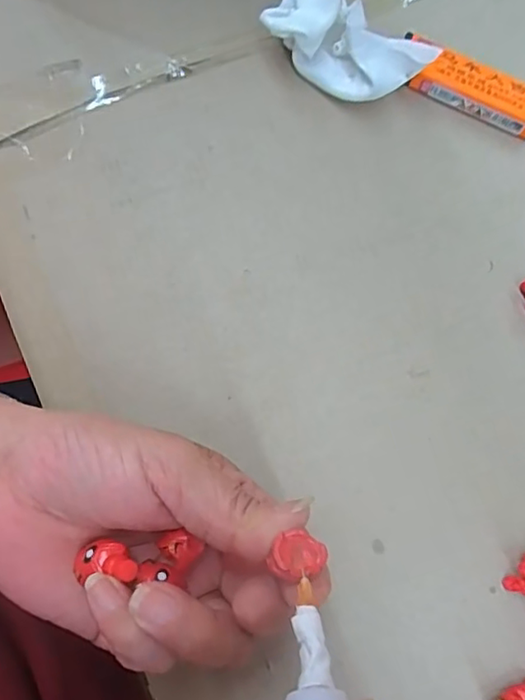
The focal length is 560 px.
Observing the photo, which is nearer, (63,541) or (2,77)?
(63,541)

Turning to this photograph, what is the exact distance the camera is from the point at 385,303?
0.911ft

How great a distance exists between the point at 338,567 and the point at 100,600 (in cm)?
11.2

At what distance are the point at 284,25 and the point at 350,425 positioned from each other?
0.193 m

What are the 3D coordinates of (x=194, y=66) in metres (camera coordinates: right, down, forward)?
(-0.036, -0.148, 0.309)

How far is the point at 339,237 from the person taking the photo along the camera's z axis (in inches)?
11.14

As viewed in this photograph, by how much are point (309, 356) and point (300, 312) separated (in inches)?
0.87

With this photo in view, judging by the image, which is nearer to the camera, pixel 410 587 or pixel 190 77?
pixel 410 587

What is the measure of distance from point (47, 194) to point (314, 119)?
0.141 meters

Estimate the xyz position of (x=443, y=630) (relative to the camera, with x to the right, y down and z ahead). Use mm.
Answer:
(78, 121, 237)

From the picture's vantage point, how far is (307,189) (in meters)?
0.287

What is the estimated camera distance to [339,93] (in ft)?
0.973

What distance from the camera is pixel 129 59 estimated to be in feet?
1.001

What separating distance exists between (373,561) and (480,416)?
8.3 cm

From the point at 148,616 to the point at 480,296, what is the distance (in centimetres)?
21.0

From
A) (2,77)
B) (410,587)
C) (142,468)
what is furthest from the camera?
(2,77)

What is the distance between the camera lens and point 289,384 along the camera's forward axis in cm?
26.6

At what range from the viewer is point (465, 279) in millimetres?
282

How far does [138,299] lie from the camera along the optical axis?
0.893 ft

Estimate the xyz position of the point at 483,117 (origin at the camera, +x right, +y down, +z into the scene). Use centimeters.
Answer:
(11.3, -11.8, 30.2)

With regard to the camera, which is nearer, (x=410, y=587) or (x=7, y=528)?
(x=7, y=528)

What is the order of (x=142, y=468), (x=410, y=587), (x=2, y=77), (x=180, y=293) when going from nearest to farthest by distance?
(x=142, y=468), (x=410, y=587), (x=180, y=293), (x=2, y=77)

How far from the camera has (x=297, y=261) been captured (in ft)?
0.911
